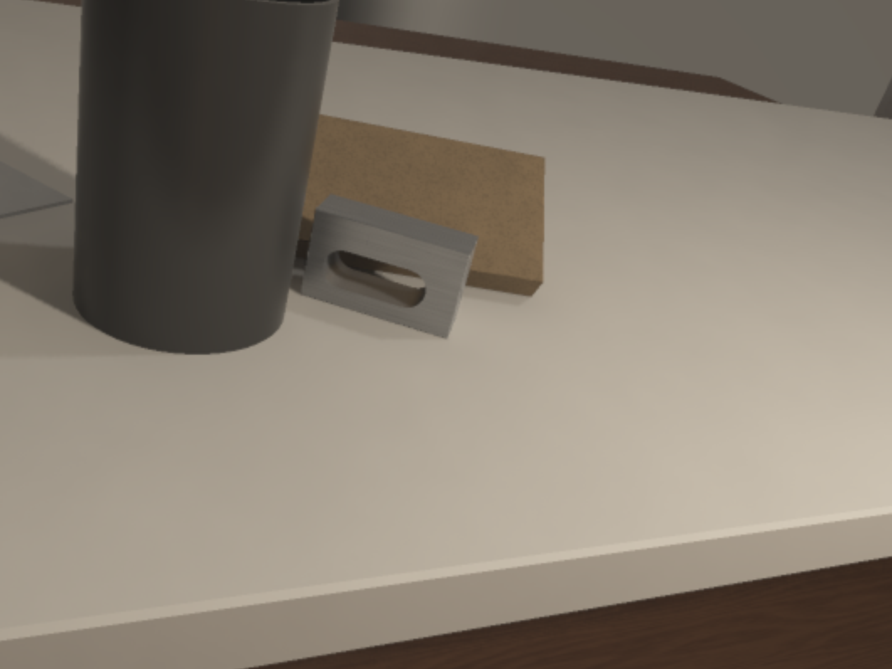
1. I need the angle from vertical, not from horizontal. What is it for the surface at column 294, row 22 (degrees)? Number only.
0
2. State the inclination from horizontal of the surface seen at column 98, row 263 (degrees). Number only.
90
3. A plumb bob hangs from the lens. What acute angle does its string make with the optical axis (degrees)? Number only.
63
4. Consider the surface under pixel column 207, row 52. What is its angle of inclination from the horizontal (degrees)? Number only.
90
